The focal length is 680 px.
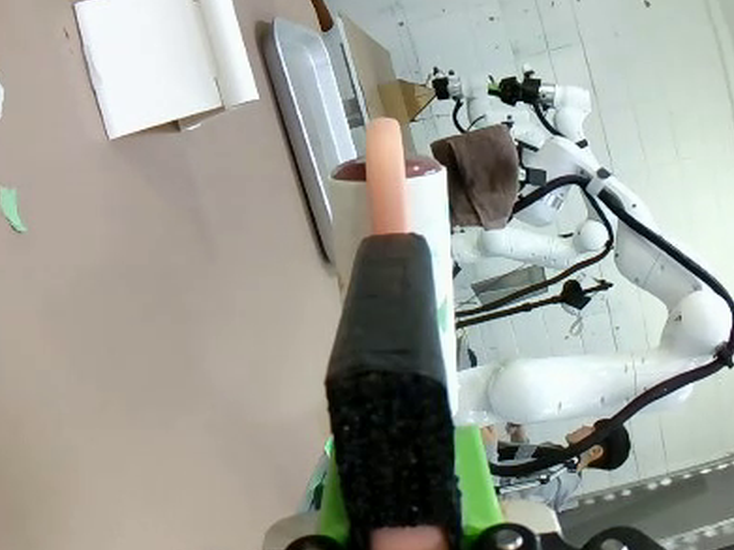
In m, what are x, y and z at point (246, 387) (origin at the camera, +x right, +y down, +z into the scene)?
(-0.105, 0.097, 0.575)

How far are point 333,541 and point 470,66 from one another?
4.304 m

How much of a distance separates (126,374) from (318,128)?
71.1cm

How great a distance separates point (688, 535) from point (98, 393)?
4.180m

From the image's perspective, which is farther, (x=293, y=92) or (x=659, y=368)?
(x=659, y=368)

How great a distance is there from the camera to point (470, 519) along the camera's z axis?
0.116m

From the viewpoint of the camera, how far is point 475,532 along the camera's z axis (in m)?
0.113

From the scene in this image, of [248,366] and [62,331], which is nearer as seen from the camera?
[62,331]

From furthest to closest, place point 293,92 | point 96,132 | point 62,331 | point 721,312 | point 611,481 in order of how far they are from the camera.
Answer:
point 611,481 > point 721,312 > point 293,92 > point 96,132 > point 62,331

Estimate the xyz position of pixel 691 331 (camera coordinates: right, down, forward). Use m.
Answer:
(0.552, 0.093, 1.060)

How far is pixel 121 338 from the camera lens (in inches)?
16.03

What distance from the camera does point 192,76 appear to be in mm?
464

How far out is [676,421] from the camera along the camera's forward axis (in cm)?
413.5

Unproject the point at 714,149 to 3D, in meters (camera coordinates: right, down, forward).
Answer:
(2.124, -0.794, 3.750)

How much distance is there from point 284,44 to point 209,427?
65.4cm

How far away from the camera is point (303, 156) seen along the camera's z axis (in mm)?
877

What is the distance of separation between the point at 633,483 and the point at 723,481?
636 mm

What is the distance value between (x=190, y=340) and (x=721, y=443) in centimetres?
451.7

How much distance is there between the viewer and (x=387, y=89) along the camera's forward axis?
8.709 feet

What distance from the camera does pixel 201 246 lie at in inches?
21.77

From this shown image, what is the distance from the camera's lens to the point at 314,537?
11.0 centimetres

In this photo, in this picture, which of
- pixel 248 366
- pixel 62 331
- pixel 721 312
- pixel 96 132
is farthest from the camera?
pixel 721 312

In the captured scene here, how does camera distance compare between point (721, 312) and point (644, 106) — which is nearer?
point (721, 312)
